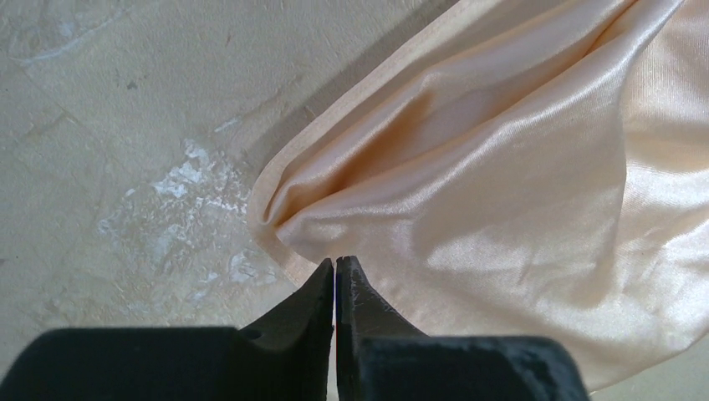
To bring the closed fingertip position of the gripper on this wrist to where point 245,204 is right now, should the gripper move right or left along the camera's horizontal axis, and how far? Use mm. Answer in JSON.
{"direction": "left", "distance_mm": 46}

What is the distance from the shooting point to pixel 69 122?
144mm

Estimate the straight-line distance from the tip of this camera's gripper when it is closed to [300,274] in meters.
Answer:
0.039

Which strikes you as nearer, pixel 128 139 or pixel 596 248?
pixel 128 139

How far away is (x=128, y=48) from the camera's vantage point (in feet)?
0.455

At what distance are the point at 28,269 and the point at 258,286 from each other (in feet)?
0.335

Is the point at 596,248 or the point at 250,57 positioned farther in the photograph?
the point at 596,248

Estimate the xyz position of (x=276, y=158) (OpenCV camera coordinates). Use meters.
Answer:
(-0.038, -0.021, 0.163)

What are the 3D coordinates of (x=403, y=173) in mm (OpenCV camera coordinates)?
(18, -13, 149)

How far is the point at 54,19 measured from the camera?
0.132m

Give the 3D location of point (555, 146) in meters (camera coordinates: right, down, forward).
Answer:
(0.084, -0.025, 0.152)

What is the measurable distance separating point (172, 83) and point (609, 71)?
0.172m

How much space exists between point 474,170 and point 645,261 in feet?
0.497

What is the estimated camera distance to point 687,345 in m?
0.252

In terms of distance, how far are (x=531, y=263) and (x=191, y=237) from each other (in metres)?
0.172

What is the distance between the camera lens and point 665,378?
274 millimetres

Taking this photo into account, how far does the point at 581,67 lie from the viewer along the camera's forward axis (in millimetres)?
138

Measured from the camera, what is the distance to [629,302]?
224 millimetres

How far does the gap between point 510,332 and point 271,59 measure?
20.2 centimetres

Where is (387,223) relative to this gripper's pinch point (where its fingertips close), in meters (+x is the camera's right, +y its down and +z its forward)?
(0.020, -0.016, 0.010)

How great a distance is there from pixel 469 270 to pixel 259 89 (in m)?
0.131

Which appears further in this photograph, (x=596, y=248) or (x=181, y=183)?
(x=596, y=248)

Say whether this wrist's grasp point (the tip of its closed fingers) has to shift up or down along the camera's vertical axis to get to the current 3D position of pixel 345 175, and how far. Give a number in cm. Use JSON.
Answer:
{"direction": "up", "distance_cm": 3.8}

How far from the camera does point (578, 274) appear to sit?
199 millimetres

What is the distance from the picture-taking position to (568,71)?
0.466 ft
